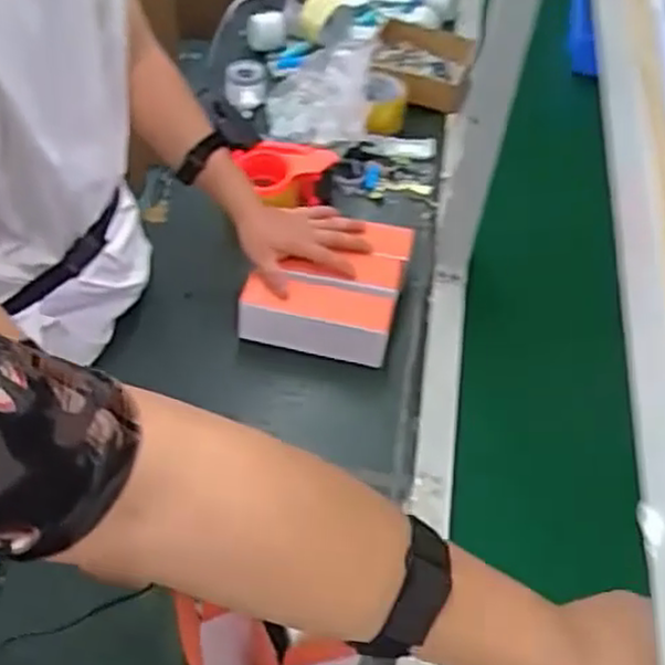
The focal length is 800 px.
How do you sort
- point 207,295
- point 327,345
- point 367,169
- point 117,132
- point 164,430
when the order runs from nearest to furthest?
point 164,430 → point 117,132 → point 327,345 → point 207,295 → point 367,169

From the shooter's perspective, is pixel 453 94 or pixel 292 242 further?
pixel 453 94

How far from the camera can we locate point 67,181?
2.415 feet

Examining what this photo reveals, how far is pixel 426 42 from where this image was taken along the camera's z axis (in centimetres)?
136.4

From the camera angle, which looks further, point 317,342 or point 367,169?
point 367,169

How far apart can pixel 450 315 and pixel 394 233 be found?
15.9 centimetres

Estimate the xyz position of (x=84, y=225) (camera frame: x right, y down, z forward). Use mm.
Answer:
(-262, -113, 836)

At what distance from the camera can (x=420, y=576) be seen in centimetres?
39.7

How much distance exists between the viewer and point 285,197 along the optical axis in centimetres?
110.0

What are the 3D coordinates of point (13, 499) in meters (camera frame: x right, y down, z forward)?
(-0.125, 0.066, 0.302)

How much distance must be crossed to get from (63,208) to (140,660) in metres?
0.43

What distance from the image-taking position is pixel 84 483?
0.32m

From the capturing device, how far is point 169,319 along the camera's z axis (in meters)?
1.06

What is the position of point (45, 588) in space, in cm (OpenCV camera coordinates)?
(-28.0, 24.9, 74.7)

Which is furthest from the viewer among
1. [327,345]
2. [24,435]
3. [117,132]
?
[327,345]

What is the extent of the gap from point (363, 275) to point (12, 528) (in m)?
0.71

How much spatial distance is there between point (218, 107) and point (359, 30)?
0.52 m

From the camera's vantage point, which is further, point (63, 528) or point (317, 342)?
point (317, 342)

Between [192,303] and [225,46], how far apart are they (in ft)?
2.56

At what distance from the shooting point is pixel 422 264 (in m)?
1.05

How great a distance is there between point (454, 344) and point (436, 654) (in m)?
0.74

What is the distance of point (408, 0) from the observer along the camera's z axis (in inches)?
58.76

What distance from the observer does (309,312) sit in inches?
37.48
